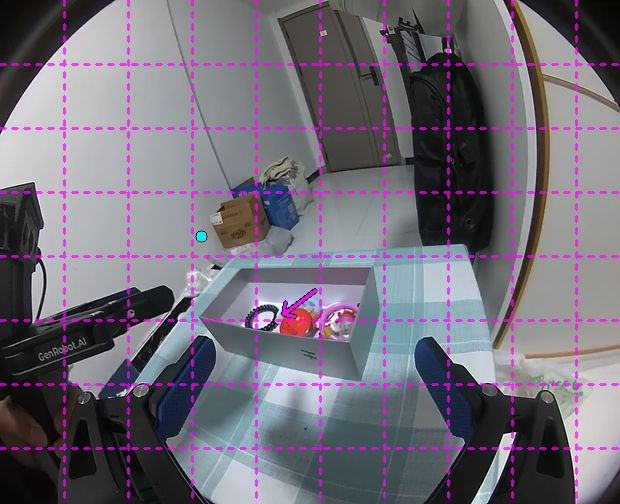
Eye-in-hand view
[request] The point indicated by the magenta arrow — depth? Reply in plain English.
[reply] Looks like 11.3 in.
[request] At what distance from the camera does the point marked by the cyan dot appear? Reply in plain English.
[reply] 48.0 in.
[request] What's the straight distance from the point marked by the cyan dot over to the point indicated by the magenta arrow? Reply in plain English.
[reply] 44.6 in
